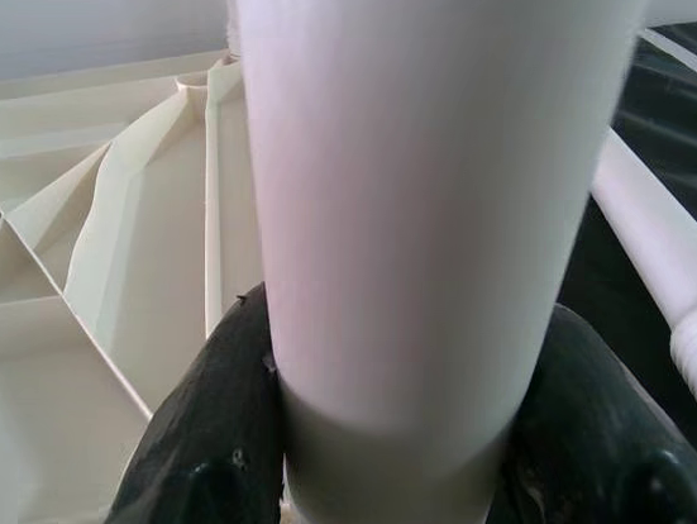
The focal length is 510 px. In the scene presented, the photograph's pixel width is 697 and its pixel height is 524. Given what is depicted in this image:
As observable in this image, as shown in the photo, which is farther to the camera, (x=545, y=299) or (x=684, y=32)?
(x=684, y=32)

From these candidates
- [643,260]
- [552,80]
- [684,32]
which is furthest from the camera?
[684,32]

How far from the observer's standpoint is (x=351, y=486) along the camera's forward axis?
0.068 meters

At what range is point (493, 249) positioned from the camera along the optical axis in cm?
5.2

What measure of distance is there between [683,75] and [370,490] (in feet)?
1.732

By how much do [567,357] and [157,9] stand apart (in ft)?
1.670

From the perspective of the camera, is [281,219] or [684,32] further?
[684,32]

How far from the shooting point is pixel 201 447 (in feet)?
0.186

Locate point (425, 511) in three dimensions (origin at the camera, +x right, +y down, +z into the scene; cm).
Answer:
(1.0, 3.4, 6.9)

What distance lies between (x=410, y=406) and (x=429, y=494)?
17 millimetres

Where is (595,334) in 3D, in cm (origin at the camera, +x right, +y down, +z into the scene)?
(3.3, 1.0, 6.9)

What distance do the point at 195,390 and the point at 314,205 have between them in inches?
1.11

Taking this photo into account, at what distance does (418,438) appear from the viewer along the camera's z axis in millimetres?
61

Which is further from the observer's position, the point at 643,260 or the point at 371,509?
the point at 643,260

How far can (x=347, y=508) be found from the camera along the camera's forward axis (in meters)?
0.071

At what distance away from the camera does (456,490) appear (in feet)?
0.223

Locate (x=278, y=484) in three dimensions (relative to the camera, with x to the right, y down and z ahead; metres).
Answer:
(-0.009, 0.028, 0.066)

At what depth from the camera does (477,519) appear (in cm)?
7.6

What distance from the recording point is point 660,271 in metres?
0.251

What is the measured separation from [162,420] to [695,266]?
10.15 inches

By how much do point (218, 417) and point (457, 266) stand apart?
3.2cm

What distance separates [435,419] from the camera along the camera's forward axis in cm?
5.9

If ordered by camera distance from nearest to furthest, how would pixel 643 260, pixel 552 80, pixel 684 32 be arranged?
pixel 552 80 < pixel 643 260 < pixel 684 32
